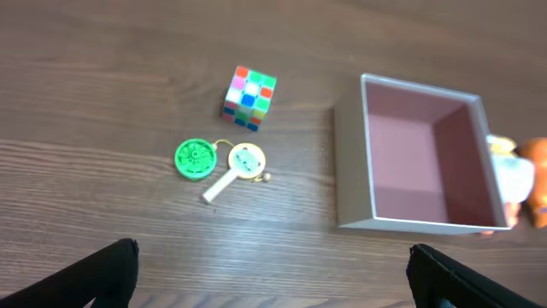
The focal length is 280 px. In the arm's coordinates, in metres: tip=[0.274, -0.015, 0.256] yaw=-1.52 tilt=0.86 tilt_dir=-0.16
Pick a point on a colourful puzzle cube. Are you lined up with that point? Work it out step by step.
Colourful puzzle cube: at (249, 93)
Spot straight below the gripper: (220, 260)
Offset right in the picture ~ 0.017 m
Offset up in the picture ~ 0.202 m
Picture right, in the arm's axes = (cos(yaw), sin(yaw)) = (cos(-1.52), sin(-1.52)) = (0.051, -0.999)
Picture up, in the arm's axes = (-sin(yaw), cos(yaw)) = (0.999, 0.051)
Move = offset right * picture right + offset up * picture up = 0.017 * (0.051, -0.999) + 0.202 * (0.999, 0.051) = (0.203, -0.007) m
Target = tip + move = (0.274, -0.015) + (0.203, -0.007) = (0.477, -0.022) m
Length of the move = sqrt(0.203**2 + (-0.007)**2) = 0.203 m
Lined up (within 0.02 m)? 0.203 >= 0.02, so no
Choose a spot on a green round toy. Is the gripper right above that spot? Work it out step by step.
Green round toy: at (197, 153)
Spot straight below the gripper: (220, 260)
Offset right in the picture ~ -0.041 m
Offset up in the picture ~ 0.125 m
Picture right, in the arm's axes = (cos(yaw), sin(yaw)) = (cos(-1.52), sin(-1.52)) = (0.051, -0.999)
Picture up, in the arm's axes = (-sin(yaw), cos(yaw)) = (0.999, 0.051)
Move = offset right * picture right + offset up * picture up = -0.041 * (0.051, -0.999) + 0.125 * (0.999, 0.051) = (0.123, 0.047) m
Target = tip + move = (0.274, -0.015) + (0.123, 0.047) = (0.397, 0.032) m
Length of the move = sqrt(0.123**2 + 0.047**2) = 0.132 m
Lined up (within 0.02 m)? 0.132 >= 0.02, so no
